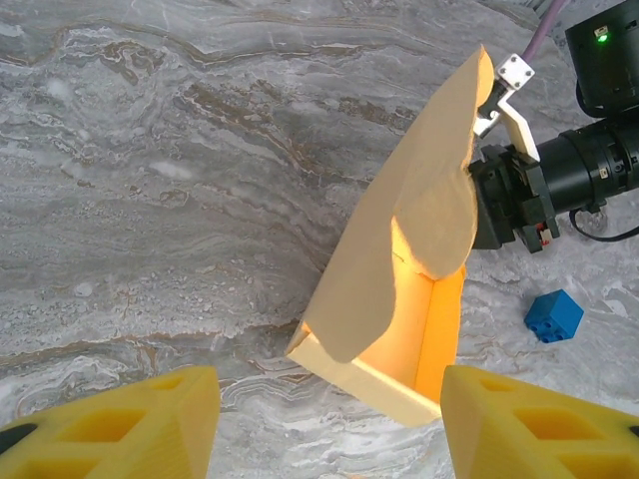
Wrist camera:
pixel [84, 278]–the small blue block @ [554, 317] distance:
15.7 inches.
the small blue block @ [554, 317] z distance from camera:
14.5 inches.
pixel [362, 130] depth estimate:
16.5 inches.
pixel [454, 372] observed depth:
3.4 inches.
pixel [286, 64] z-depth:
16.5 inches.
